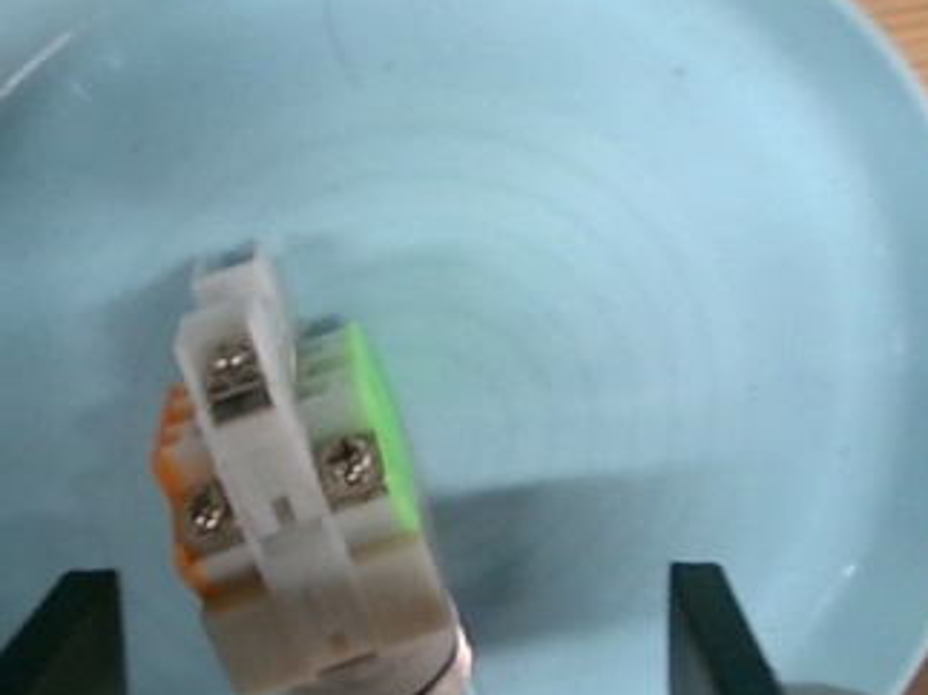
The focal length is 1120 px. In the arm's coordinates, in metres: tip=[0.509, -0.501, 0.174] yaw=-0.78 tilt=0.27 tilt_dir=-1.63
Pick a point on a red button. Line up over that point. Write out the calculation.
Red button: at (305, 552)
Where the gripper would land: (399, 608)
Error right in the picture ≈ -0.012 m
Error up in the picture ≈ 0.022 m
Picture right, in the arm's axes = (cos(yaw), sin(yaw)) = (cos(-0.78), sin(-0.78)) = (0.711, -0.703)
Picture up, in the arm's axes = (-sin(yaw), cos(yaw)) = (0.703, 0.711)
Move = error right × picture right + error up × picture up = -0.012 × (0.711, -0.703) + 0.022 × (0.703, 0.711) = (0.007, 0.024) m
Target = tip + move = (0.509, -0.501) + (0.007, 0.024) = (0.516, -0.477) m
Distance to move = √(0.007² + 0.024²) = 0.025 m
Lined up before moving (within 0.02 m)? 0.025 ≥ 0.02, so no
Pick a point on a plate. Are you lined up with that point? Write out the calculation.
Plate: at (633, 119)
Where the gripper would land: (399, 608)
Error right in the picture ≈ 0.043 m
Error up in the picture ≈ 0.066 m
Picture right, in the arm's axes = (cos(yaw), sin(yaw)) = (cos(-0.78), sin(-0.78)) = (0.711, -0.703)
Picture up, in the arm's axes = (-sin(yaw), cos(yaw)) = (0.703, 0.711)
Move = error right × picture right + error up × picture up = 0.043 × (0.711, -0.703) + 0.066 × (0.703, 0.711) = (0.077, 0.017) m
Target = tip + move = (0.509, -0.501) + (0.077, 0.017) = (0.586, -0.484) m
Distance to move = √(0.077² + 0.017²) = 0.079 m
Lined up (within 0.02 m)? 0.079 ≥ 0.02, so no
